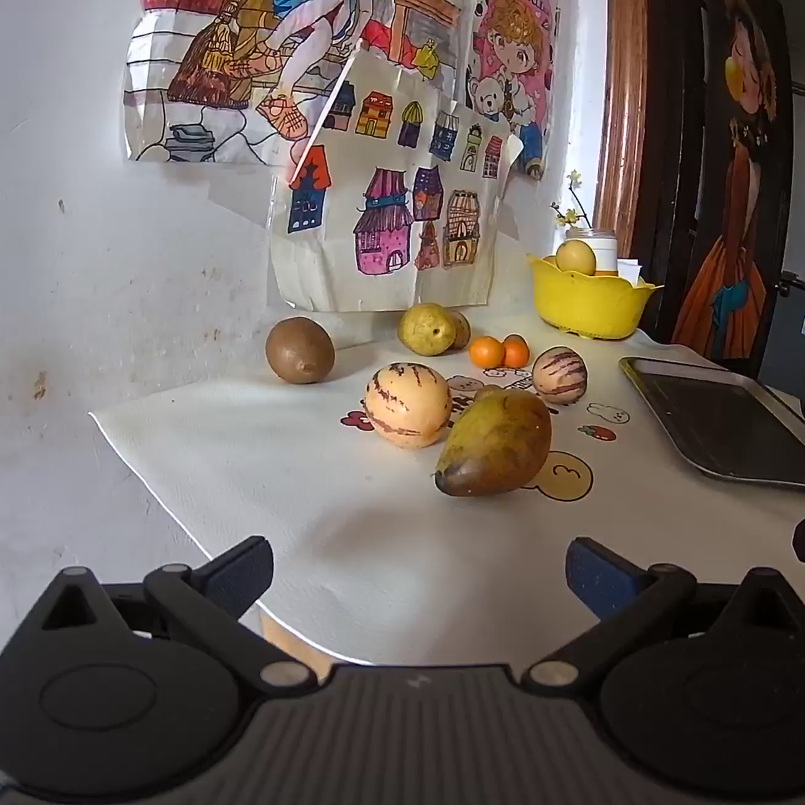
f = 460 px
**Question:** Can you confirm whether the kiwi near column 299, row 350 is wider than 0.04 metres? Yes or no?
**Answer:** yes

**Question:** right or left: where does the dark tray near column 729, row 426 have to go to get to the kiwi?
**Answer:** left

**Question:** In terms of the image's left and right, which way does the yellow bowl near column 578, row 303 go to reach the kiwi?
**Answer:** left

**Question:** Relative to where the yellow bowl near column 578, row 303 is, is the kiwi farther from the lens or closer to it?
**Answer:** closer

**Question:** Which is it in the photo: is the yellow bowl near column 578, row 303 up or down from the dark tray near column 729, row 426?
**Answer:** up

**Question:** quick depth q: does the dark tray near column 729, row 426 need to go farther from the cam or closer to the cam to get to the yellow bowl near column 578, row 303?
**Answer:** farther

